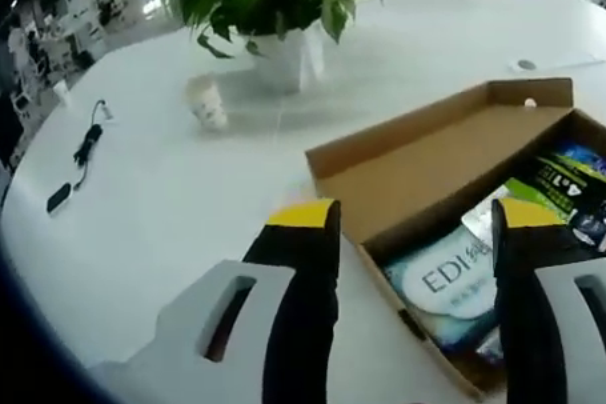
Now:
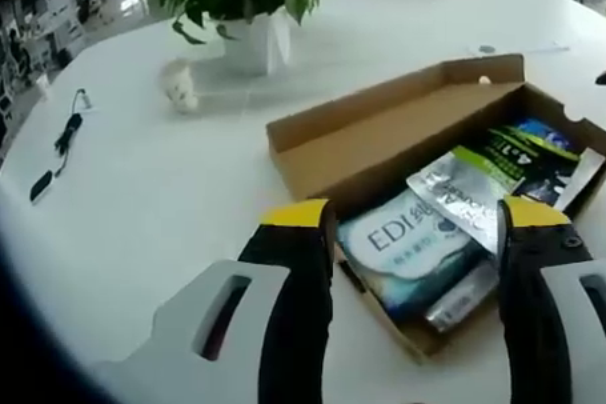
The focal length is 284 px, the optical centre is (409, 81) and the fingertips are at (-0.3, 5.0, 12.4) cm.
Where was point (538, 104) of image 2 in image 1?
[586, 131]
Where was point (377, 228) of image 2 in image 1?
[432, 269]
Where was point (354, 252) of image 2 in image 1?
[409, 295]
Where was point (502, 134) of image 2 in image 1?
[551, 162]
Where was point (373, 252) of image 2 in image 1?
[428, 294]
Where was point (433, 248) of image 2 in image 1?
[489, 288]
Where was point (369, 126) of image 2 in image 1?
[414, 152]
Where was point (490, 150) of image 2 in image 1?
[542, 181]
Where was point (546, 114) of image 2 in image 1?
[594, 140]
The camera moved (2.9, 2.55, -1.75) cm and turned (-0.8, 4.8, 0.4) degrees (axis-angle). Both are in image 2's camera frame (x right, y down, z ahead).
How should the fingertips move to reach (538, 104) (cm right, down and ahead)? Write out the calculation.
Match in image 1: (586, 131)
Lens distortion: too large to triangulate
Depth ≈ 32.7 cm
Right of the camera ≈ 16.2 cm
Down from the camera ≈ 2.9 cm
From the fingertips = (right, down, depth) − fingertips = (16.2, 2.9, 32.7) − (-0.3, 5.0, 12.4) = (16.5, -2.1, 20.3) cm
Between the fingers? no
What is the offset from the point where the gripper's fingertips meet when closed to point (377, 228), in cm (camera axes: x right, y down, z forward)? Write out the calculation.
Match in image 1: (432, 269)
Lens distortion: too large to triangulate
Depth ≈ 20.6 cm
Right of the camera ≈ -2.5 cm
Down from the camera ≈ 11.9 cm
From the fingertips = (right, down, depth) − fingertips = (-2.5, 11.9, 20.6) − (-0.3, 5.0, 12.4) = (-2.2, 6.9, 8.2) cm
Between the fingers? no
